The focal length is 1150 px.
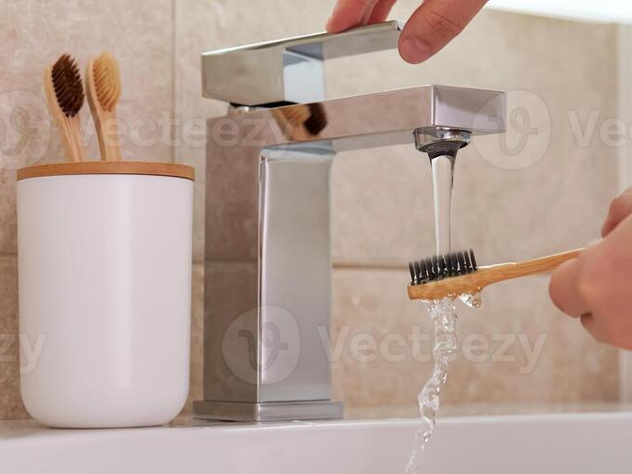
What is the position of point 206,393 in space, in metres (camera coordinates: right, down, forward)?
(-0.07, 0.09, 0.71)

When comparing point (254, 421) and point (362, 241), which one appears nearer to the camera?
point (254, 421)

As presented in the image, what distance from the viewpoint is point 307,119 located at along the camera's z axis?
67 centimetres

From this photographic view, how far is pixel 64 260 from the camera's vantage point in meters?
0.61

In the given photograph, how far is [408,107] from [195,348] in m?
0.25

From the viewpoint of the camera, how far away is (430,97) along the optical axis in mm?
592

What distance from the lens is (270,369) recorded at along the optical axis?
0.68 meters

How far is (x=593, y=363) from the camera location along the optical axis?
956 mm

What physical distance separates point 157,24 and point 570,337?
424 millimetres

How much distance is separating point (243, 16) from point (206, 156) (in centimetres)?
13

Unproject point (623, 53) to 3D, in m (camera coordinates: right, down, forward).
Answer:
(0.26, -0.16, 0.98)

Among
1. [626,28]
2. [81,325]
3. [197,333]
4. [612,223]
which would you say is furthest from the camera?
[626,28]

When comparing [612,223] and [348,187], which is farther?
[348,187]

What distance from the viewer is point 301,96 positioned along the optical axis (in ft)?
2.27

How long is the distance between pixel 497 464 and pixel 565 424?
0.17ft

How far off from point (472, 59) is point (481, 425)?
323 mm

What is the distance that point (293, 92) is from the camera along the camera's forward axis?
0.69m

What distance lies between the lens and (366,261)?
0.84 metres

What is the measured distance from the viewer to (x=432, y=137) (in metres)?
0.60

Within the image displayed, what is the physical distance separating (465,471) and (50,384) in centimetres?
24

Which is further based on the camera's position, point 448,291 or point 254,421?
point 254,421

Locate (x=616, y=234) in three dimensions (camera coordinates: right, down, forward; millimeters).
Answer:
(111, -1, 427)

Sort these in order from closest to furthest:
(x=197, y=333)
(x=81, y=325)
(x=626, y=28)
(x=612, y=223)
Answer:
(x=612, y=223)
(x=81, y=325)
(x=197, y=333)
(x=626, y=28)
